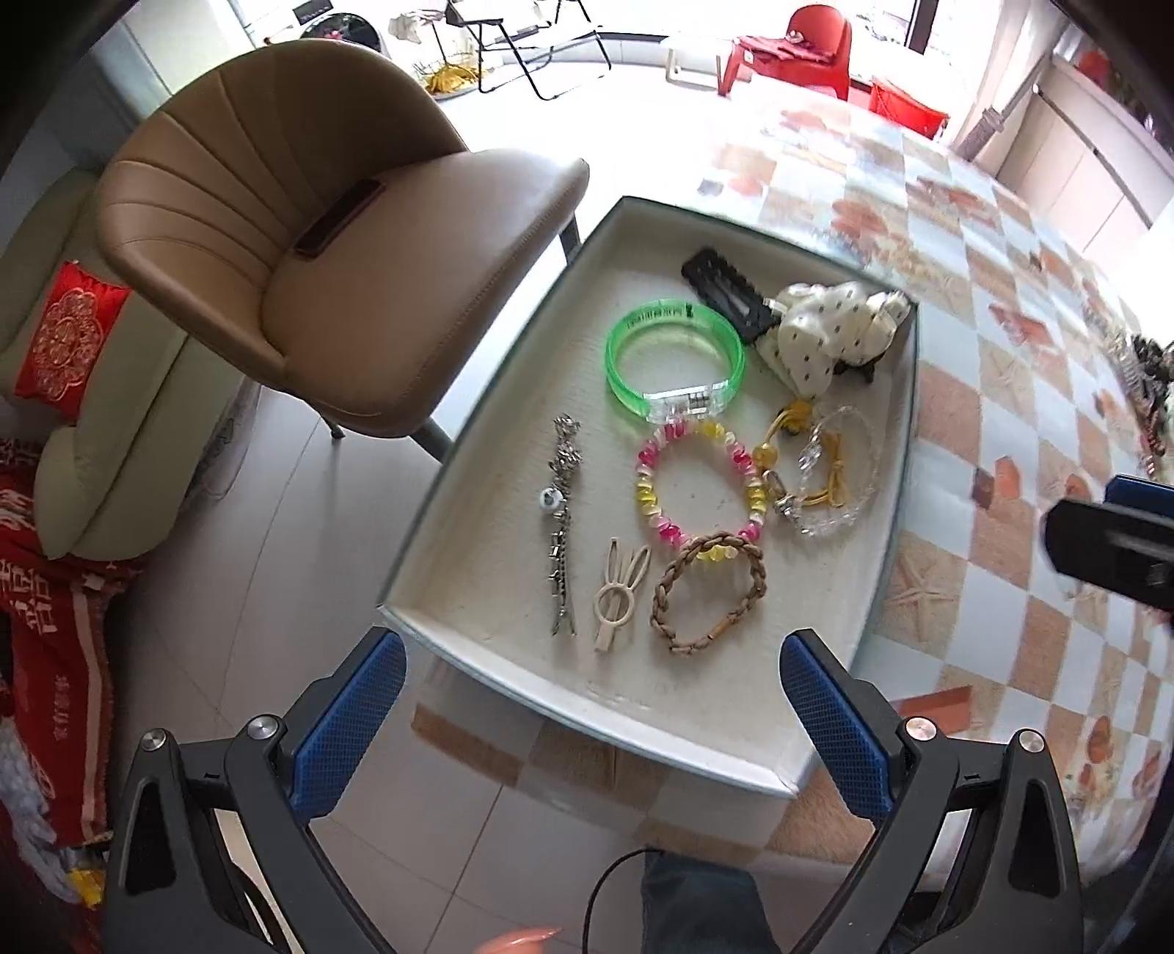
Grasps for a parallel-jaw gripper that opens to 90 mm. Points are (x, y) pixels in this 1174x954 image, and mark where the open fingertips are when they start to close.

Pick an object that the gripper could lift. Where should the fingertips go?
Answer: [[665, 537], [743, 645]]

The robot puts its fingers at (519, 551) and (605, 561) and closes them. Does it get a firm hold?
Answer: Yes

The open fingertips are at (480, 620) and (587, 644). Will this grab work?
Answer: No

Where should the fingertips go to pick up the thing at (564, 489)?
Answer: [[522, 521], [592, 522]]

